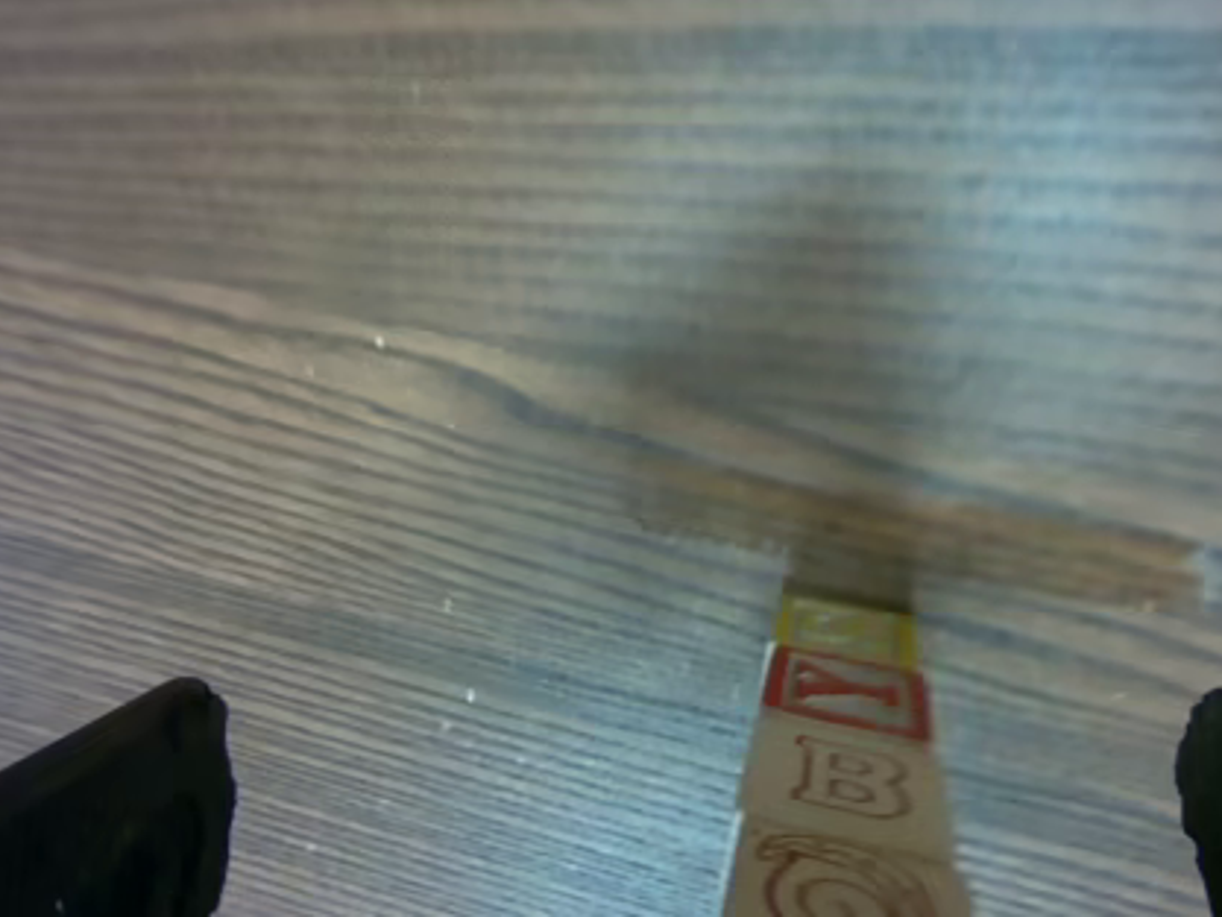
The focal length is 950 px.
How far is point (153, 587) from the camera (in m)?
0.241
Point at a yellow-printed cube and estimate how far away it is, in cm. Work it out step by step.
Location: (824, 625)
Edge pixels: (781, 618), (916, 643)
Size in the image = sqrt((916 - 781)^2 + (643 - 618)^2) = 137 px
Actual size: about 2.9 cm
Distance from the camera = focal length * actual size / size in the image = 950 * 2.9 / 137 = 20.1 cm
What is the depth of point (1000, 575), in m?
0.210
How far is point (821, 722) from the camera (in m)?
0.156
